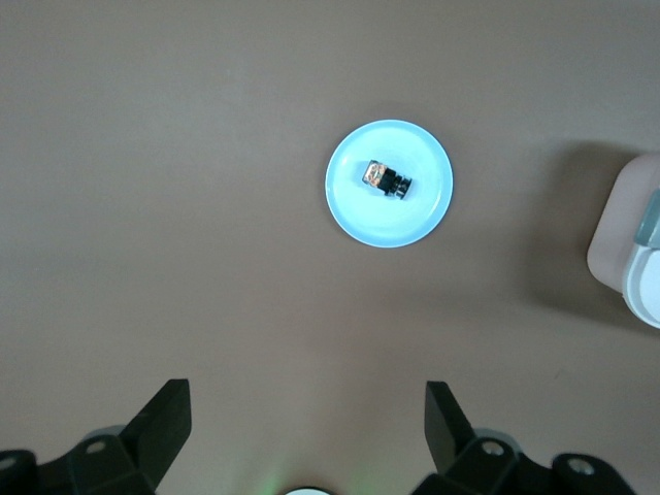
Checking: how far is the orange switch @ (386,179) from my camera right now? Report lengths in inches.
The distance between the lens and the orange switch @ (386,179) is 22.4 in.

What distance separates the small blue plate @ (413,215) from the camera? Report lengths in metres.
Seen from the camera, the small blue plate @ (413,215) lies at a depth of 0.606 m.

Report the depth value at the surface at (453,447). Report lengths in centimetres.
The camera is separated from the surface at (453,447) by 11.7 cm.

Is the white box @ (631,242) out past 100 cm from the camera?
no

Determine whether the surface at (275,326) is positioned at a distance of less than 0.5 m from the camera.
no

